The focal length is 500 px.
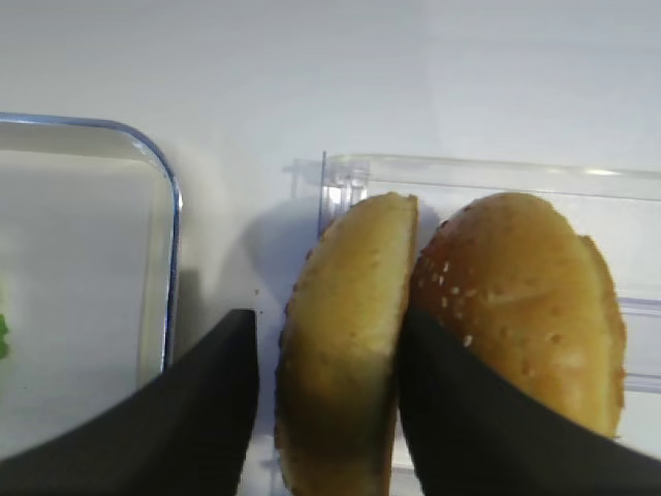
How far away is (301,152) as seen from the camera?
0.652ft

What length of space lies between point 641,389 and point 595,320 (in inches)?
4.66

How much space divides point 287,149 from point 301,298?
9.6 cm

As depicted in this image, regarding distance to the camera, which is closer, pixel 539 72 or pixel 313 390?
pixel 313 390

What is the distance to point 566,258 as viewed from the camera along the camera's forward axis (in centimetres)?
10.8

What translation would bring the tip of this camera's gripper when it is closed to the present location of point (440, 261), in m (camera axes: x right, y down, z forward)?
(0.028, -0.017, 0.009)

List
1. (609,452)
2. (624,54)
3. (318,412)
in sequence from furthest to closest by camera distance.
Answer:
1. (624,54)
2. (318,412)
3. (609,452)

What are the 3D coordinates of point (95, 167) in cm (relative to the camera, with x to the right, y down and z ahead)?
(-9.5, -2.6, 20.2)

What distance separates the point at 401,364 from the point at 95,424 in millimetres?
65

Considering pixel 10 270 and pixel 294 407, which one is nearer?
pixel 294 407

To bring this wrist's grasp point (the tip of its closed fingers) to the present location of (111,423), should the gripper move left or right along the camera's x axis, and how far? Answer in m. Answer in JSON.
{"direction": "left", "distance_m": 0.030}

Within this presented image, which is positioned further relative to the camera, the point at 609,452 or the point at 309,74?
the point at 309,74

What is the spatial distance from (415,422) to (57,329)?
0.161m

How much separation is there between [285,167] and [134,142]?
2.19 inches

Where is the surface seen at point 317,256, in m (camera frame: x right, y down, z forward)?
(-0.004, 0.006, 0.123)

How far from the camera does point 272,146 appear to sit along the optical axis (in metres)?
0.199

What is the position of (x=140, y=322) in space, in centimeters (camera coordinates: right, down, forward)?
(-7.7, 3.6, 20.2)

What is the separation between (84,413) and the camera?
8.00 inches

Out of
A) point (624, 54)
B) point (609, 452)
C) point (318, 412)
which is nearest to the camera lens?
point (609, 452)

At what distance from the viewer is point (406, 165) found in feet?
0.644

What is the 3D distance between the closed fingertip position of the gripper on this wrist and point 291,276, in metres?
0.079

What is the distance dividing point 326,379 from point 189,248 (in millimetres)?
114

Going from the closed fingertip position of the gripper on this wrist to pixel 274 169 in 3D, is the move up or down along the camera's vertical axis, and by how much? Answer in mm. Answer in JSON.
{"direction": "up", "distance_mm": 50}

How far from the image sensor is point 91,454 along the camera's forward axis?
0.201 ft

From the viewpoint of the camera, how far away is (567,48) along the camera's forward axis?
19.2 cm

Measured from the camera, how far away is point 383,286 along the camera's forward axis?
0.366 feet

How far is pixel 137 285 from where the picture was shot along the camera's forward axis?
202mm
